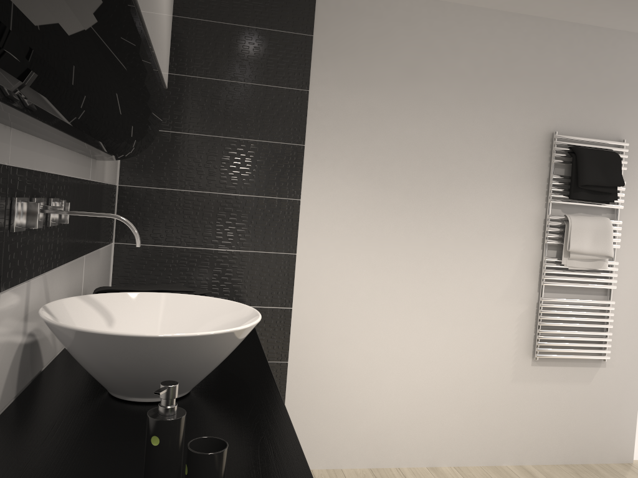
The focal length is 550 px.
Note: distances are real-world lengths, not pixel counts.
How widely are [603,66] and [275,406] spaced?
2.81 m

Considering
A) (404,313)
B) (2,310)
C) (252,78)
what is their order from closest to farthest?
(2,310), (252,78), (404,313)

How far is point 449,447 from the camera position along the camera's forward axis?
3.05 metres

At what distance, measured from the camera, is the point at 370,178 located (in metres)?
2.91

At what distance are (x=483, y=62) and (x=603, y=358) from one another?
1.82m

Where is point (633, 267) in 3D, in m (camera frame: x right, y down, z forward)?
(1.85, 0.28, 3.25)

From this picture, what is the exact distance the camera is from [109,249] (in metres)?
2.56

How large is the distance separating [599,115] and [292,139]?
1.79 meters

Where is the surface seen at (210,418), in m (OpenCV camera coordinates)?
(-0.26, 0.47, 1.31)

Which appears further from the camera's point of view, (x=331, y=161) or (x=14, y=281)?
(x=331, y=161)

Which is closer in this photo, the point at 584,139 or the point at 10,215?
the point at 10,215

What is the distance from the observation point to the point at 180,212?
8.90 feet

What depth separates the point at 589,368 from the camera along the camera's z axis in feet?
10.5

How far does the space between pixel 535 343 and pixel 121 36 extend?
2.85 metres

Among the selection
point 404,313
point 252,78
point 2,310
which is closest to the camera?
point 2,310

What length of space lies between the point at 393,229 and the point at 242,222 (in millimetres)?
798

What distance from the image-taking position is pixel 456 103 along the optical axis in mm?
2988

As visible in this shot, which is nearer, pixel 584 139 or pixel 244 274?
pixel 244 274

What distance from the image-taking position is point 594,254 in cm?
309

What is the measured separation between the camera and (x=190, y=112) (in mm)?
2705

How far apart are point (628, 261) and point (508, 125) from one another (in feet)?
3.62

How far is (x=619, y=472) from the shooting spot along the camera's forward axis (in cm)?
316

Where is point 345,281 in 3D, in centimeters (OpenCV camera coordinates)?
(14, 32, 290)
